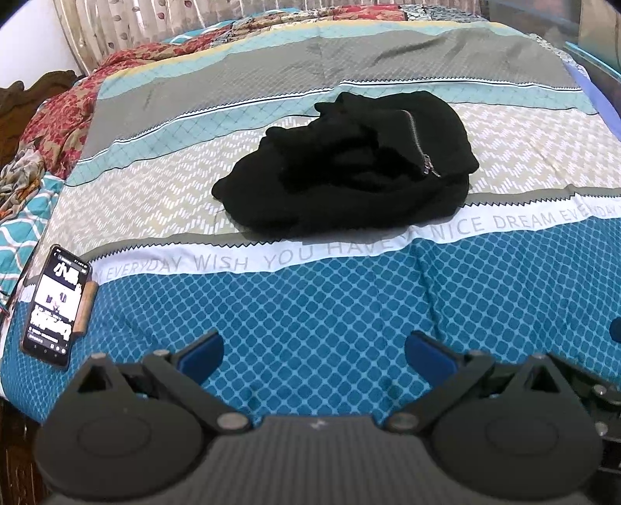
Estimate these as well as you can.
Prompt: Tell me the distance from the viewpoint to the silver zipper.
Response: Roughly 292 millimetres from the viewpoint.

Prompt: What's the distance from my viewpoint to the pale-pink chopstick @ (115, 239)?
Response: I can't tell, because I don't see any pale-pink chopstick.

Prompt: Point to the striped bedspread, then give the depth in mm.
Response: (310, 310), 240 millimetres

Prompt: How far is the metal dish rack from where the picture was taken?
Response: I can't tell, because I don't see any metal dish rack.

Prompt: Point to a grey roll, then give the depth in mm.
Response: This photo doesn't show any grey roll.

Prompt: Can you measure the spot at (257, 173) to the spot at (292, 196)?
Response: Somewhere around 53 millimetres.

